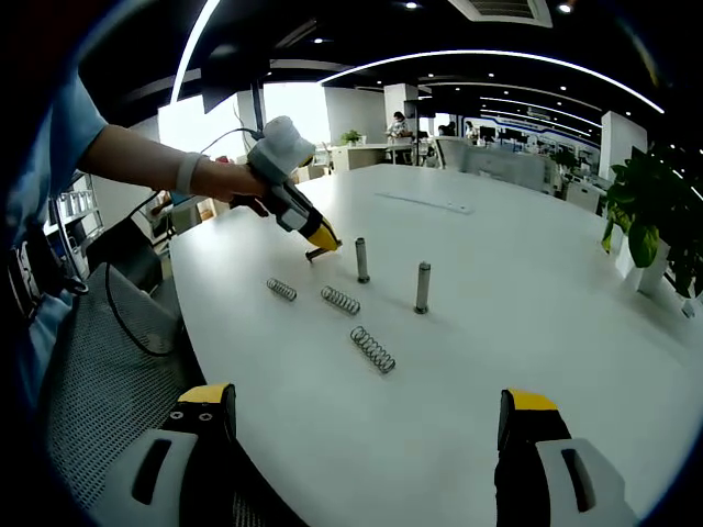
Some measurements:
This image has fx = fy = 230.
How far does pixel (345,351) lie from the point of view of this shot (cm)? Round it.
21
Give the 3D distance separating pixel (297,134) and pixel (283,250). [cm] Round it.
21
Determine whether pixel (297,134) is positioned farther from the camera than pixel (290,371). (Y/N)
Y
Estimate how far pixel (538,166) lies from pixel (290,371) in the physical scene. [cm] Round it.
115
What is the true 3D distance from pixel (288,204) to pixel (521,137) (cm)? Round it.
599
Pixel (538,166) and pixel (283,250): which is further from the camera?
pixel (538,166)
